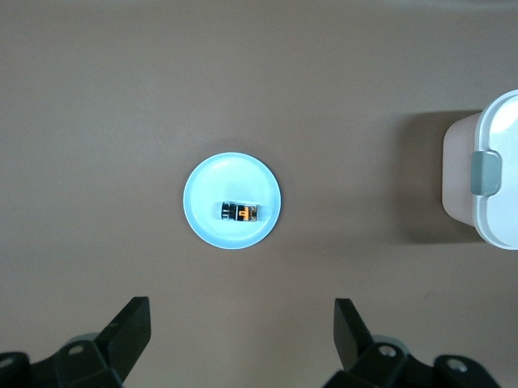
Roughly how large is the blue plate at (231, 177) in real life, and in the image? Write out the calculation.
Physical span ≈ 18.4 cm
Edges: (184, 200), (280, 200)
Span in the image = 280 - 184 = 96 px
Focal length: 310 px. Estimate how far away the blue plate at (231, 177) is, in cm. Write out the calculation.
Depth = focal length × physical span / span in the image = 310 × 18.4 / 96 = 59.4 cm
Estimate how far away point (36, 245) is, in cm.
62.3
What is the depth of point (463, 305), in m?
0.64
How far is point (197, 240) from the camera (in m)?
0.62
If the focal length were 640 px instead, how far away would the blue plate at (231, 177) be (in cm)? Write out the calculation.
Depth = focal length × physical span / span in the image = 640 × 18.4 / 96 = 122.7 cm
